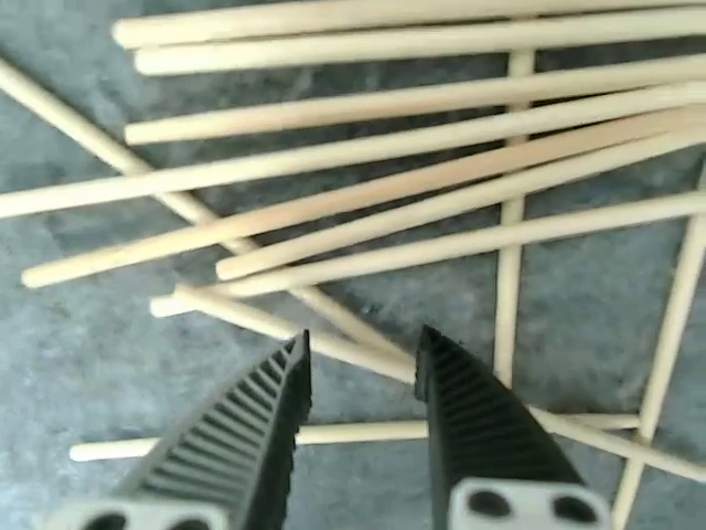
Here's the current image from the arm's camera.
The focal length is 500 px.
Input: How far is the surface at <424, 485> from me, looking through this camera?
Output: 18.7 cm
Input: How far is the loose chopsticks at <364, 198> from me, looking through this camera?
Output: 12.9 cm
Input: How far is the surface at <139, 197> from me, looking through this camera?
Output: 13.3 cm
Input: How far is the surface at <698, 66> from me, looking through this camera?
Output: 11.5 cm
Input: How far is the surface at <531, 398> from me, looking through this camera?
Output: 16.8 cm
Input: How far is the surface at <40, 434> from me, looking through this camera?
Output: 17.1 cm
